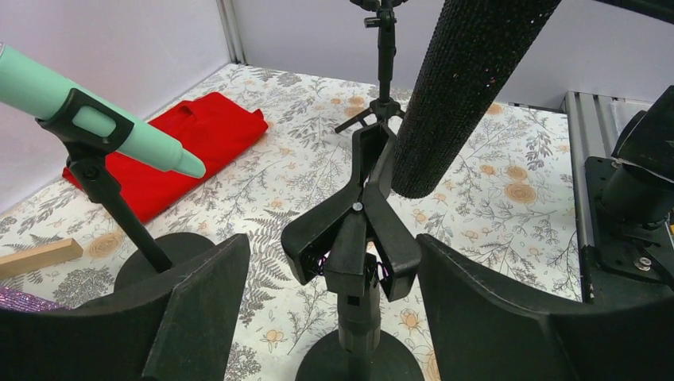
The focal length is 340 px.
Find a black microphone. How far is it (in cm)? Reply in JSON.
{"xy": [485, 33], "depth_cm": 12.8}
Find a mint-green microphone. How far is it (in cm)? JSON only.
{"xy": [33, 87], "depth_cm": 21.6}
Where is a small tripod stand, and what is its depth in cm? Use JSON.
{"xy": [385, 107], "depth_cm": 45.3}
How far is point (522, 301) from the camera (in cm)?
7.3
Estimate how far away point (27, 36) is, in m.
0.468
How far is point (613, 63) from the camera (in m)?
0.579
